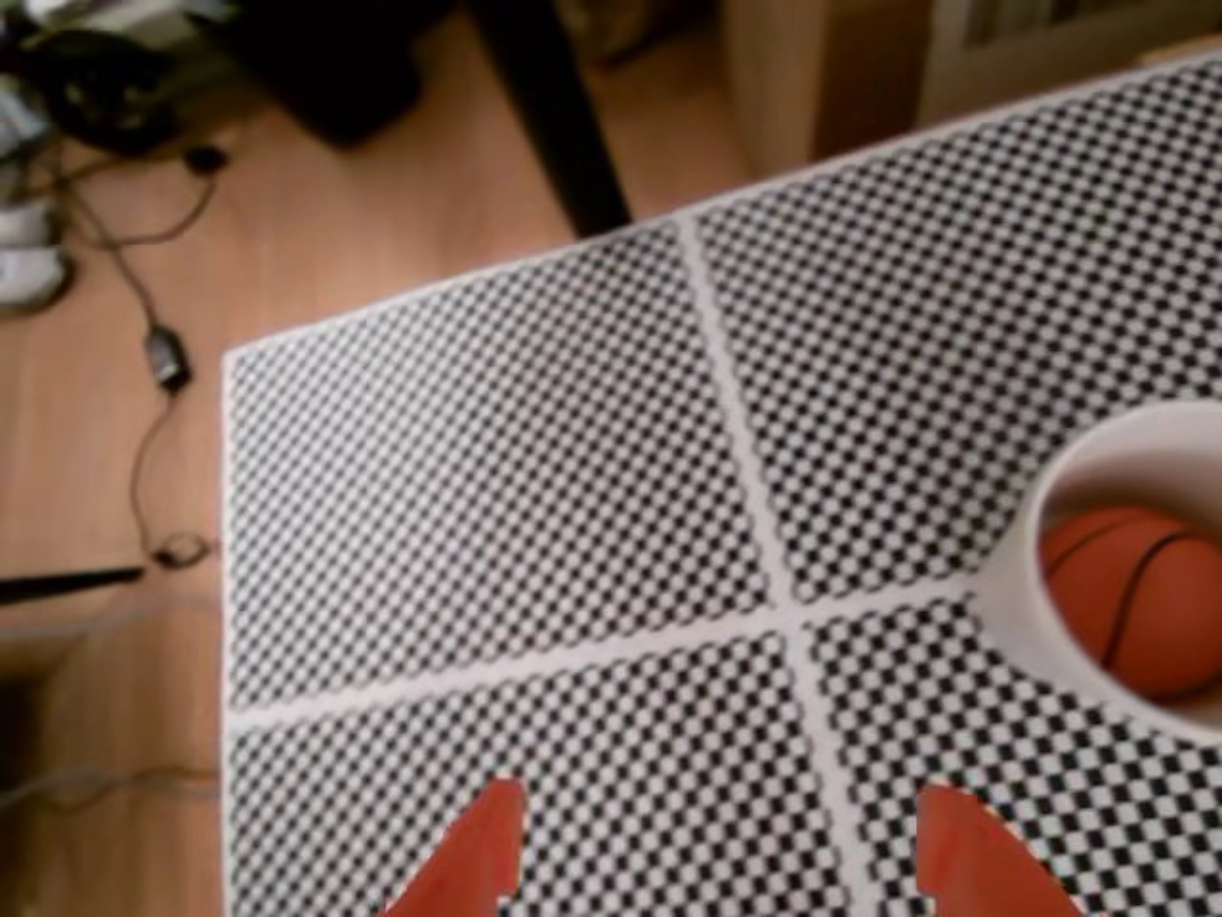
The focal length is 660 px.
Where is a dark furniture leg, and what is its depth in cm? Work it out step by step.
Pixel: (554, 113)
Edges: (523, 124), (587, 94)
Apparent size = sqrt((587 - 523)^2 + (124 - 94)^2) = 71 px
Actual size: about 3.1 cm
Distance from the camera = focal length * actual size / apparent size = 660 * 3.1 / 71 = 28.8 cm
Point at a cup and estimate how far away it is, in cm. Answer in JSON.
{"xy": [1028, 619], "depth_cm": 19.2}
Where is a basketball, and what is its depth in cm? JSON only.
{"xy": [1144, 598], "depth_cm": 19.3}
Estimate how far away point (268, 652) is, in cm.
33.0
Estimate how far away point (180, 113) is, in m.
1.206
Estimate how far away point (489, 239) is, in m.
0.988
